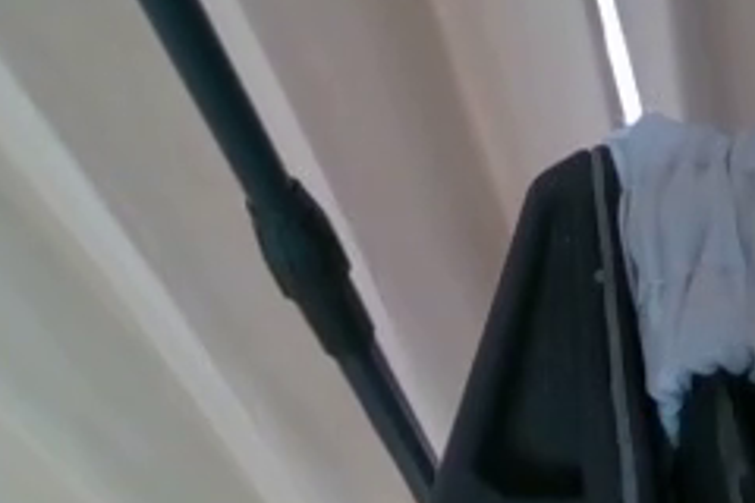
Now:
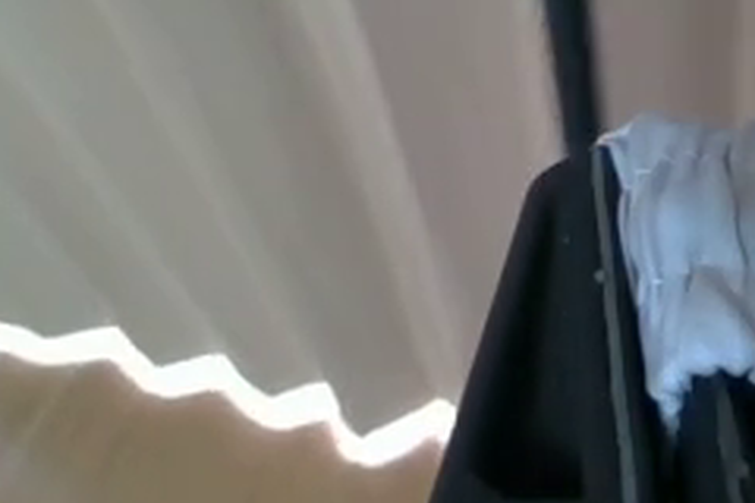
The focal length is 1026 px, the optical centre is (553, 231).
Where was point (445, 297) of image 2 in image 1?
[252, 413]
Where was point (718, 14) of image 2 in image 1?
[413, 22]
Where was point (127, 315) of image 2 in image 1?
out of view
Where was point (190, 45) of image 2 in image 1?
out of view
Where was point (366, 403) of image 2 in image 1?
out of view
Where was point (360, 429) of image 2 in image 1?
out of view
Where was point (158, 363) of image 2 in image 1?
out of view
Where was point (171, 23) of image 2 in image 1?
out of view
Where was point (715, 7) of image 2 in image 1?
[408, 16]
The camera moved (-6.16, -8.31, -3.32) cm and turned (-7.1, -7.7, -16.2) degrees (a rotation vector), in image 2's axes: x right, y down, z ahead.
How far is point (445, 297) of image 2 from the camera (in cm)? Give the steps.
In image 1: (252, 413)
Lens distortion: small
Corrected for the turn = (252, 413) rotated by (7.1, 7.7, 16.2) degrees = (378, 214)
Shift in y = 214 - 297 = -83 px
Pixels from centre = 214 - 231 = -17 px
Depth = (focal length * move down - pixels from centre * move ahead) / shift = (1026 * (-8.31) - (-17) * (-3.32)) / (-83) = (-8526.06 - 56.44) / (-83) = -8582.5 / (-83) = 103.4 cm
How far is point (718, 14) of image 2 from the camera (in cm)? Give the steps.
In image 1: (413, 22)
Lens distortion: small
Corrected for the turn = (413, 22) rotated by (7.1, 7.7, 16.2) degrees = (631, -124)
Shift in y = -124 - 14 = -138 px
Pixels from centre = -124 - 231 = -355 px
Depth = (focal length * move down - pixels from centre * move ahead) / shift = (1026 * (-8.31) - (-355) * (-3.32)) / (-138) = (-8526.06 - 1178.6) / (-138) = -9704.66 / (-138) = 70.3 cm
